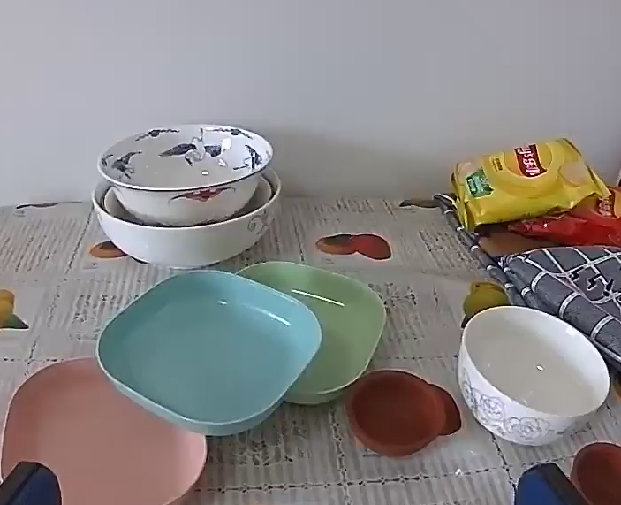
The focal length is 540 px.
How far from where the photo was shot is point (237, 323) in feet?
1.366

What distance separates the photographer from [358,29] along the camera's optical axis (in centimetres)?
62.1

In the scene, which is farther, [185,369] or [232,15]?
[232,15]

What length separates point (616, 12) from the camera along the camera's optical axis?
0.645 m

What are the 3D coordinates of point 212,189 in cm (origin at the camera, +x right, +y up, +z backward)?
(-8.8, 5.7, -48.5)

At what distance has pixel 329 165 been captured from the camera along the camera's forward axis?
698 mm

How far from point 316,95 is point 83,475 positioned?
503mm

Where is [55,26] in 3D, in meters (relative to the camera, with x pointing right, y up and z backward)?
(-0.294, 0.274, -0.551)

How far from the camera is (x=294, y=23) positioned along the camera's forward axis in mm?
605

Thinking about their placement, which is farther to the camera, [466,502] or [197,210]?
[197,210]

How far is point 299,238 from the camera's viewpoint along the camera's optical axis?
1.996ft

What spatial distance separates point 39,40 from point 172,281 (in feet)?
1.228

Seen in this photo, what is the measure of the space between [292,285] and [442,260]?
0.191 m

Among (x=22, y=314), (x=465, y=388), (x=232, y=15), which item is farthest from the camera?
(x=232, y=15)

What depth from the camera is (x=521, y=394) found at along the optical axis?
404 mm

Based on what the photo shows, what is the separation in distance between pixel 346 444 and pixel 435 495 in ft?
0.246

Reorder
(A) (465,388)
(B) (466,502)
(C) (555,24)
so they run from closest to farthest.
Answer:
(B) (466,502)
(A) (465,388)
(C) (555,24)

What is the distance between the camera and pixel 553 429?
0.334 metres

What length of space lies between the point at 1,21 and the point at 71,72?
4.51 inches

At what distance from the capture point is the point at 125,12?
56.3cm

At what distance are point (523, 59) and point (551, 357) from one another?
442 mm

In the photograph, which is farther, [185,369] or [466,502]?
[185,369]

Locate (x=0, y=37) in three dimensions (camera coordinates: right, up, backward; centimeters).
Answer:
(-36.5, 26.9, -54.1)
